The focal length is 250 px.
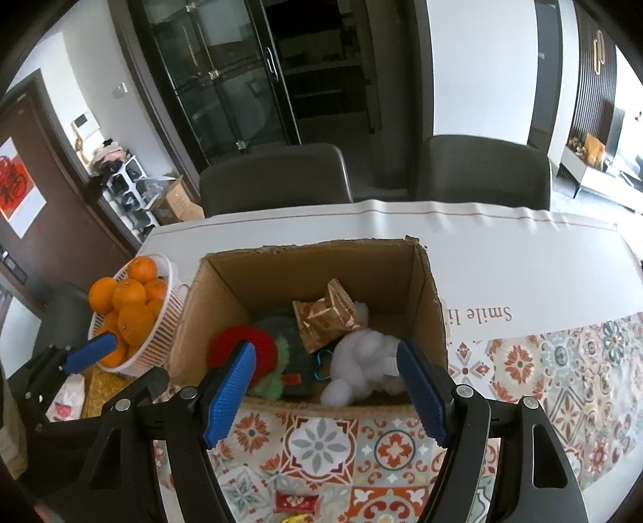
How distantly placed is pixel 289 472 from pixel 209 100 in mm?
1626

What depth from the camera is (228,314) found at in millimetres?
295

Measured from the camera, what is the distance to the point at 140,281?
0.383 meters

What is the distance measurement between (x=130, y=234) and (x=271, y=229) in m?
1.780

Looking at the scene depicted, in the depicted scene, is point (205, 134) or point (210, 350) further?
point (205, 134)

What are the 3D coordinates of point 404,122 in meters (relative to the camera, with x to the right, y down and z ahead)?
(0.460, -0.902, 1.193)

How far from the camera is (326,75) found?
2157 mm

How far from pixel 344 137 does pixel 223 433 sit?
8.571ft

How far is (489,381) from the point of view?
0.252 metres

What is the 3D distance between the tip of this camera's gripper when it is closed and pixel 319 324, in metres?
0.150

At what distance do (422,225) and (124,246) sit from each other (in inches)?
84.92

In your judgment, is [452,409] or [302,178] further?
[302,178]

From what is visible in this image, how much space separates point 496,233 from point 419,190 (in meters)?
0.194

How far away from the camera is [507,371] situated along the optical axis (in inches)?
9.89

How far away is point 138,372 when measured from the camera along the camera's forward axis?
317 millimetres

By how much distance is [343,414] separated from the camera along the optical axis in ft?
0.481

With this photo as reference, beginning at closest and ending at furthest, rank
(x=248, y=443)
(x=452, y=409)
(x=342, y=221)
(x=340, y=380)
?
(x=452, y=409) → (x=340, y=380) → (x=248, y=443) → (x=342, y=221)

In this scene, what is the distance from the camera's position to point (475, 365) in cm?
27.0

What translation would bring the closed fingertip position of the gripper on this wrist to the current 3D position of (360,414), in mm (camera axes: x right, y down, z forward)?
(22, 55, 16)

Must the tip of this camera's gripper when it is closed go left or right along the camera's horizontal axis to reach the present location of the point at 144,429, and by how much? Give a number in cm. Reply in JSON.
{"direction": "left", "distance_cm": 6.8}

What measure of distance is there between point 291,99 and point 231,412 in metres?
3.273

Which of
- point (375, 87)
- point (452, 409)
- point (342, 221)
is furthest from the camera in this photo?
point (375, 87)

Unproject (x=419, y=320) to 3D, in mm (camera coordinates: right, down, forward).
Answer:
(96, 44, 238)

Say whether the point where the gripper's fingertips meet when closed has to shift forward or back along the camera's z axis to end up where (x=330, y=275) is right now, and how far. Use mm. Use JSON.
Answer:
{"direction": "forward", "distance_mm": 135}

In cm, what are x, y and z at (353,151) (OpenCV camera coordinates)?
(25.0, -111.5, 200.4)

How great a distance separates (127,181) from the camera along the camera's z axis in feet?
3.844

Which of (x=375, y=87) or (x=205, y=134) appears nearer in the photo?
(x=375, y=87)
